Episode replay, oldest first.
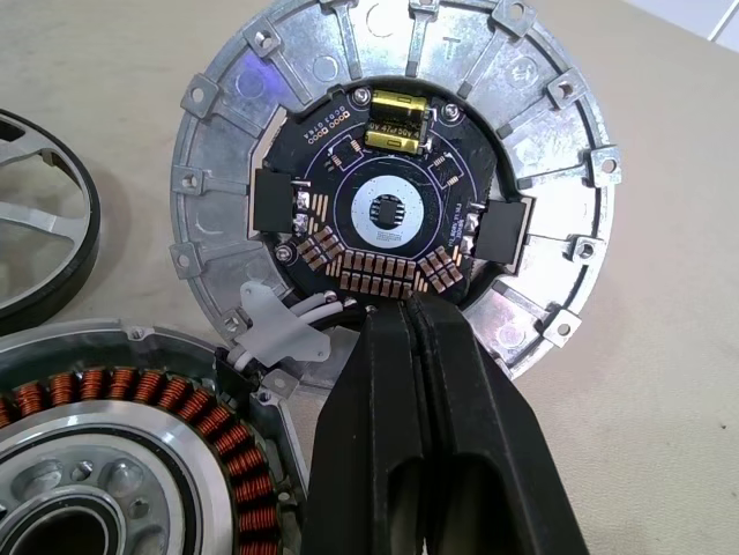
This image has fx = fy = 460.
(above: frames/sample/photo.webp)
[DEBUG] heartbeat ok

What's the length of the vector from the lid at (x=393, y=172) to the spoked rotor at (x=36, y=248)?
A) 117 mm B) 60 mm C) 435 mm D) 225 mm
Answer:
A
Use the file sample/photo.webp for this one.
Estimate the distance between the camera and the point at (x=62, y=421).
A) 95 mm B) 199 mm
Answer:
A
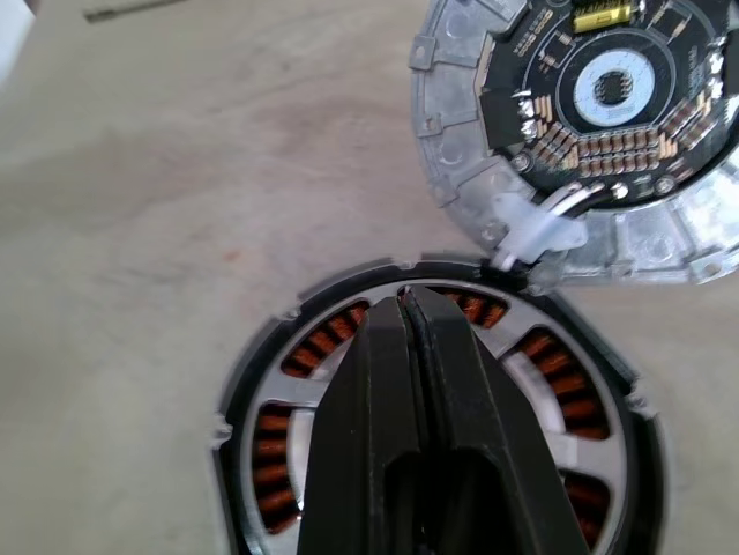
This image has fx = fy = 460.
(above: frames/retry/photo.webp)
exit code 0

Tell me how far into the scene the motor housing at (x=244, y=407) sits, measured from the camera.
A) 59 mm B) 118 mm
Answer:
B
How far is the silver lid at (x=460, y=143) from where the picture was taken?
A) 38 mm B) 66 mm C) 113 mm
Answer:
C
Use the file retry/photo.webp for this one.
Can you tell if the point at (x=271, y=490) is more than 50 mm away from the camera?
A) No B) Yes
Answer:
B
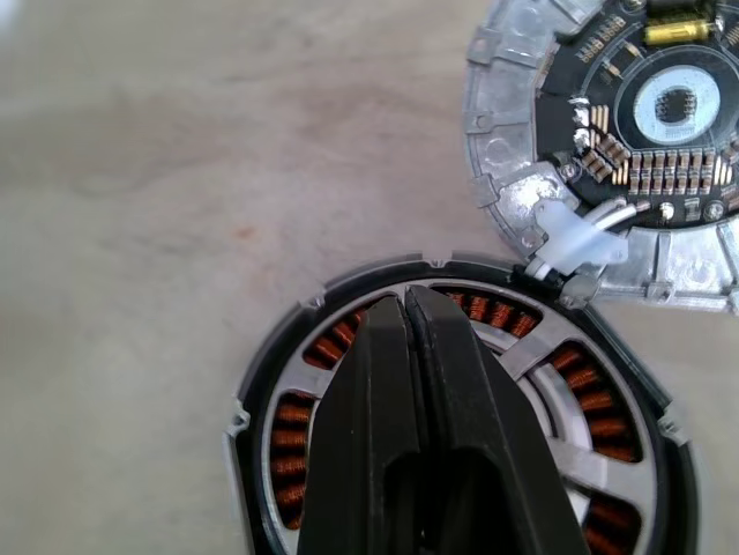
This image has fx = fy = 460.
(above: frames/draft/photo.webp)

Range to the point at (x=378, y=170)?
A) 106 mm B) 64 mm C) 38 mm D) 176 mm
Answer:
D
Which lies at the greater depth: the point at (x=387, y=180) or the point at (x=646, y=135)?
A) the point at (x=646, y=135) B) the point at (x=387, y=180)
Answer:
B
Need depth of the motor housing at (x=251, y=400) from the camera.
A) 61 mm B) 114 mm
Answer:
B
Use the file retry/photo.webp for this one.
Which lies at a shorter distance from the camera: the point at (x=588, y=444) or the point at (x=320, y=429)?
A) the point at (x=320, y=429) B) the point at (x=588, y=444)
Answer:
A
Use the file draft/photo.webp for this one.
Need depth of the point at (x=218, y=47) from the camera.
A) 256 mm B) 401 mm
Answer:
A
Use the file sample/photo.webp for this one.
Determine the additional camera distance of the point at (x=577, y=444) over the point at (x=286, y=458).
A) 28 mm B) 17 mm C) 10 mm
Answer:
A
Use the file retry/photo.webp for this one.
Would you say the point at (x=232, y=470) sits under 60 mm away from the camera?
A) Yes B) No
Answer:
B
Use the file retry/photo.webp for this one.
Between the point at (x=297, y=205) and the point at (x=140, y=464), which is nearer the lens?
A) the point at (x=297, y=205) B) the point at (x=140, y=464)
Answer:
B
